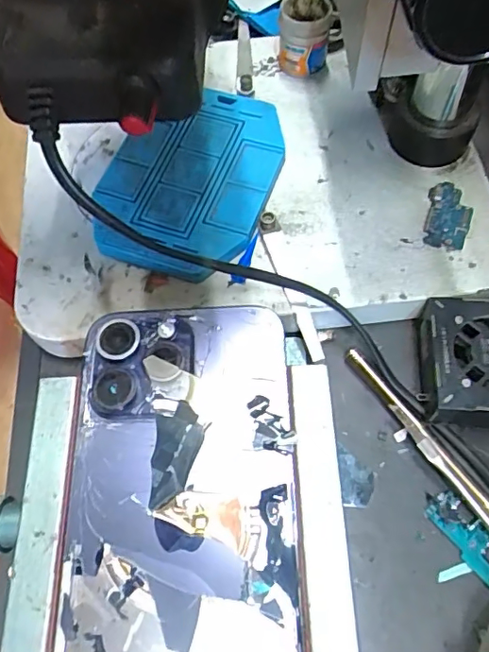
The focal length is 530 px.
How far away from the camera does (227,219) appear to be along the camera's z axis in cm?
26.8

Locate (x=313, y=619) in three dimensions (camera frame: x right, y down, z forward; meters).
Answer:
(0.021, 0.088, 0.158)

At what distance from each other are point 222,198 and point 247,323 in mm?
96

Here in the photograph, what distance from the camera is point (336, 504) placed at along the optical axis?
172 millimetres

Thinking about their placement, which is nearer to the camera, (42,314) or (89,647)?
(89,647)

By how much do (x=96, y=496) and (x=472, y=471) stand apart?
16.6 cm

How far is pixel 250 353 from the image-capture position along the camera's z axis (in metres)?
0.198

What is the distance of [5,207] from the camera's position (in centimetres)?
131.7

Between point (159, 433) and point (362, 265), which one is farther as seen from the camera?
point (362, 265)

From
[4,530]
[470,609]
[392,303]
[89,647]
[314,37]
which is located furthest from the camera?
[314,37]

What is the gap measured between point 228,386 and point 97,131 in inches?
7.69

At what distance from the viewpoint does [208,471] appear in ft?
0.595

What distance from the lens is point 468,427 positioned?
0.248 m

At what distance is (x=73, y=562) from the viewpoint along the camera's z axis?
0.171 metres

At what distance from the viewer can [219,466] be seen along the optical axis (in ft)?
0.596

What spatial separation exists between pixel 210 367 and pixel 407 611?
0.446 feet

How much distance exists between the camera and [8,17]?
7.28 inches

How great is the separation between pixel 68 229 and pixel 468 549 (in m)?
0.248

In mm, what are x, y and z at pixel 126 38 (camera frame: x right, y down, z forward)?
(-40, -99, 180)

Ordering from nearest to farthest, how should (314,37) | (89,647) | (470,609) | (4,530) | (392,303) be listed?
1. (89,647)
2. (4,530)
3. (470,609)
4. (392,303)
5. (314,37)

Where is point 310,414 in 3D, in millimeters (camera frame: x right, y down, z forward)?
(23, 31, 185)

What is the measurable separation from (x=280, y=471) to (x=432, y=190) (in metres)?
0.179
